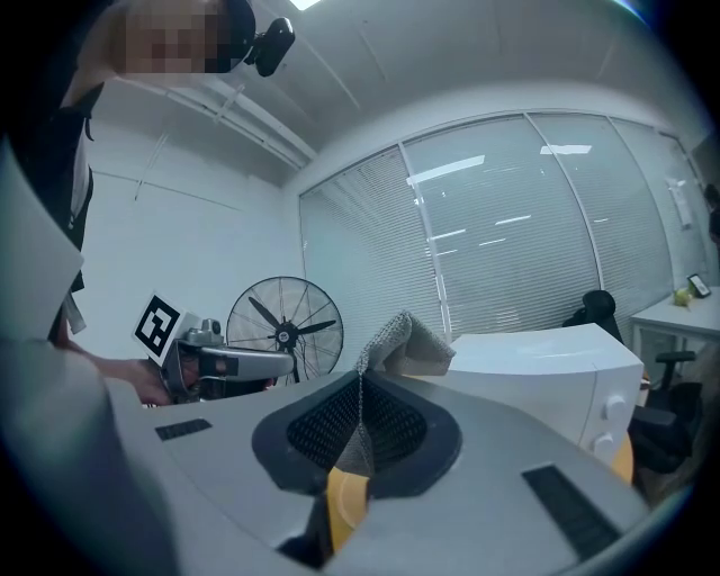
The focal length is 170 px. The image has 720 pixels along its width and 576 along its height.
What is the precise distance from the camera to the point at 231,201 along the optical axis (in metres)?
1.17

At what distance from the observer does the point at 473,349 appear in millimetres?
393

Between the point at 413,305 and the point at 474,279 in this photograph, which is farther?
the point at 413,305

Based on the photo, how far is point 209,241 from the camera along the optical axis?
1.00 metres

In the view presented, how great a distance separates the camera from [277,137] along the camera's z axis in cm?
116.1

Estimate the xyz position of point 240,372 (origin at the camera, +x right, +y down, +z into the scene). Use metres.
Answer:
(-0.127, 0.089, 0.145)

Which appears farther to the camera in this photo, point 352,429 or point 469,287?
point 469,287

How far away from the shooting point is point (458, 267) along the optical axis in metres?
0.93

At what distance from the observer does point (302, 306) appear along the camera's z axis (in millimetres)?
1077

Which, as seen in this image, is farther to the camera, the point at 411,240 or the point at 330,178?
the point at 330,178

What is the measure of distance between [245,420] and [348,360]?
135.4 cm

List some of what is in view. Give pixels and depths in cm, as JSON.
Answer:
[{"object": "cloth", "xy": [403, 345], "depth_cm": 11.5}]

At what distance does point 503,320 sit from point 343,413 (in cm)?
108.4

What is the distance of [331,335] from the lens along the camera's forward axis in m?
1.12

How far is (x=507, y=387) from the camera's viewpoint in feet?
0.73

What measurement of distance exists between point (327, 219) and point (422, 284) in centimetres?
93.6

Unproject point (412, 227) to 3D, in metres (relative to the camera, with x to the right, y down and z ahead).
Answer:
(0.338, -0.398, 1.060)

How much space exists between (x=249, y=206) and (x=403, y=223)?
1379mm
